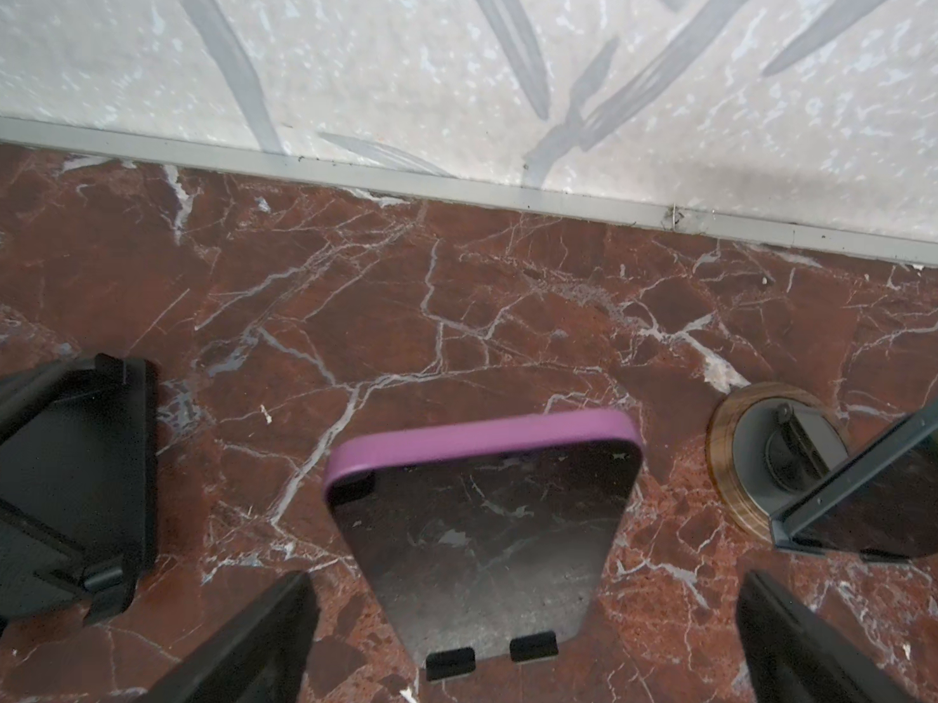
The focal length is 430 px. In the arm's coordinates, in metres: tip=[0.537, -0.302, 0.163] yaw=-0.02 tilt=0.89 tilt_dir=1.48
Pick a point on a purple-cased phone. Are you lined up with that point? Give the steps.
Purple-cased phone: pixel (485, 502)
Going straight down, the gripper lands at: (511, 589)
Offset right in the picture ≈ -0.008 m
Offset up in the picture ≈ 0.019 m
Picture right, in the arm's axes = (cos(yaw), sin(yaw)) = (cos(-0.02), sin(-0.02)) = (1.000, -0.020)
Picture up, in the arm's axes = (-sin(yaw), cos(yaw)) = (0.020, 1.000)
Move = offset right × picture right + offset up × picture up = -0.008 × (1.000, -0.020) + 0.019 × (0.020, 1.000) = (-0.008, 0.019) m
Target = tip + move = (0.537, -0.302) + (-0.008, 0.019) = (0.529, -0.283) m
Distance to move = √((-0.008)² + 0.019²) = 0.021 m
Lined up (within 0.02 m)? 0.021 ≥ 0.02, so no
